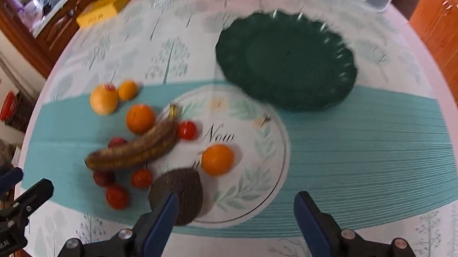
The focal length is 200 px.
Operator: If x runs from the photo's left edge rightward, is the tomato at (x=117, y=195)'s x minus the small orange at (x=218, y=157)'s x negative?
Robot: yes
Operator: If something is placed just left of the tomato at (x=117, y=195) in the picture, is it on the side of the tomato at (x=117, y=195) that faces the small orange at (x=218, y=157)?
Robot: no
